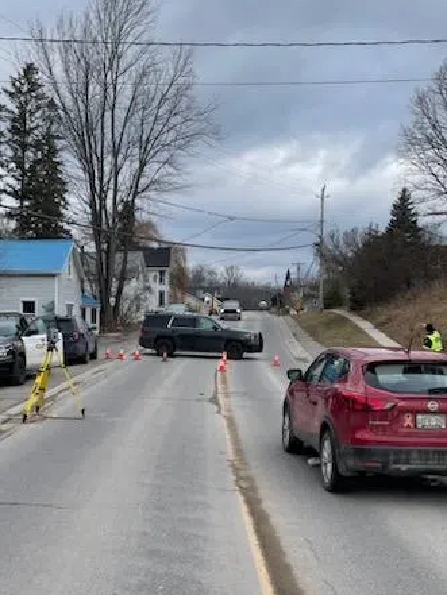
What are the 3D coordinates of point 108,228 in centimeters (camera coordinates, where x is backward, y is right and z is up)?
(-5948, -789, 471)

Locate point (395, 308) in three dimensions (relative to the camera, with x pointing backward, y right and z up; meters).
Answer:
(-52.54, 10.45, -0.68)

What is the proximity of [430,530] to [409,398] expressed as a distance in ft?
5.24

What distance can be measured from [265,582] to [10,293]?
44517mm

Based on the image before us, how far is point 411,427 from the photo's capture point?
853cm

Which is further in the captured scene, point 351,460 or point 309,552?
point 351,460

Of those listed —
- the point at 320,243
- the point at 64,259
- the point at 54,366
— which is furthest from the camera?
the point at 320,243

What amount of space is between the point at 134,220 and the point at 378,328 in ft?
69.7

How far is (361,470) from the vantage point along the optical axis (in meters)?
8.52

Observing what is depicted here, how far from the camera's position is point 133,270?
253 ft

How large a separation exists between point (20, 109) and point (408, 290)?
3672cm

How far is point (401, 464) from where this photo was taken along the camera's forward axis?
8433mm

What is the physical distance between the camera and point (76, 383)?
22.7 metres

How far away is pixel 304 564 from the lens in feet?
20.5

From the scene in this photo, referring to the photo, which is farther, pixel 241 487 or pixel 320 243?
pixel 320 243

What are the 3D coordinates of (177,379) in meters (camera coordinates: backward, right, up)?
(-24.44, -1.31, -2.35)

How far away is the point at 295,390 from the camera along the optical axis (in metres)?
11.3

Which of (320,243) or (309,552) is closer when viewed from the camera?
(309,552)

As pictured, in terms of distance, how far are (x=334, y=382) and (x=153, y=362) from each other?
74.5 feet

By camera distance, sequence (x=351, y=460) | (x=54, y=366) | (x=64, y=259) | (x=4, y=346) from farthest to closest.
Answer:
(x=64, y=259) → (x=54, y=366) → (x=4, y=346) → (x=351, y=460)

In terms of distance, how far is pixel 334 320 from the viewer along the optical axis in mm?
58713

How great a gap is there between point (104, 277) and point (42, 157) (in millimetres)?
15849

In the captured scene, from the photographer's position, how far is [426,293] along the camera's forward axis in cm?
5015
